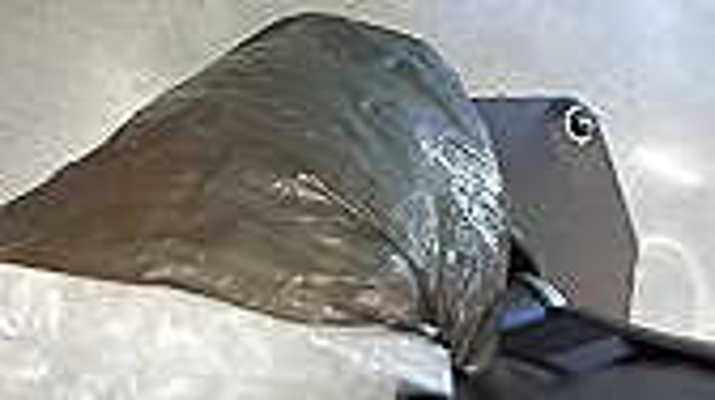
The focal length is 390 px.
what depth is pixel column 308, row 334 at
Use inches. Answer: 4.6 inches
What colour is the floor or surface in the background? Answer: The surface in the background is light grey.
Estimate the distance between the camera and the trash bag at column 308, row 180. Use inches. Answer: 5.5 inches
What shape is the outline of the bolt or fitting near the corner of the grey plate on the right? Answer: Round
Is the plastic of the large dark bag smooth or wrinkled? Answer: The plastic of the dark bag is wrinkled.
